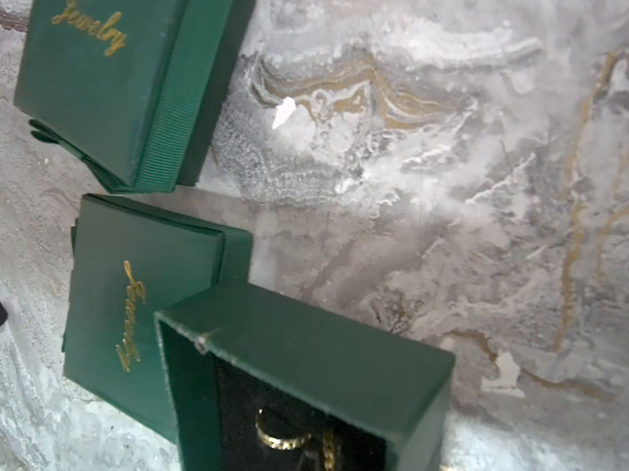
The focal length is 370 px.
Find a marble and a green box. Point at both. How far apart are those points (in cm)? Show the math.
Marble: pixel (568, 166), depth ≈ 10.8 cm
Green box: pixel (143, 4), depth ≈ 12.5 cm
Difference in the image plane ≈ 14.5 cm
Depth difference = 12.5 − 10.8 = 1.7 cm
Distance = √(difference in the image plane² + depth difference²) = √(14.5² + 1.7²) = 14.6 cm
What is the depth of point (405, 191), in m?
0.13
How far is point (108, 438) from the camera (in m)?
0.20
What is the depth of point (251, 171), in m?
0.15
